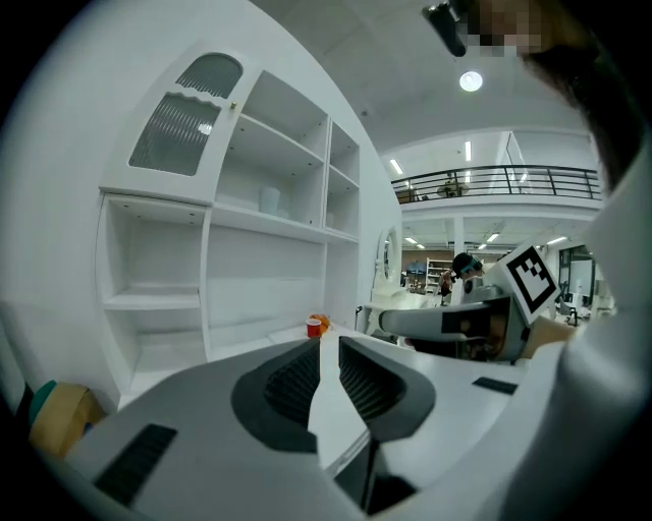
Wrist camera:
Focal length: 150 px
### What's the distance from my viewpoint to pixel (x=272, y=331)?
Looks like 28.3 in.

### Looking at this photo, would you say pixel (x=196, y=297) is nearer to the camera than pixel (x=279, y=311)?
yes

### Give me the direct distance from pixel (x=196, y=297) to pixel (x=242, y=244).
Roughly 12.7 in.

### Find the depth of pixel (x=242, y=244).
It's about 24.1 in away.

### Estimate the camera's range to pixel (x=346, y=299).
It's 34.3 in away.

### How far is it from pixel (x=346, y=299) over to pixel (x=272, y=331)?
Looks like 17.3 in.

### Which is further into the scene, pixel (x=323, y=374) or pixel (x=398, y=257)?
Pixel (x=398, y=257) is more distant.

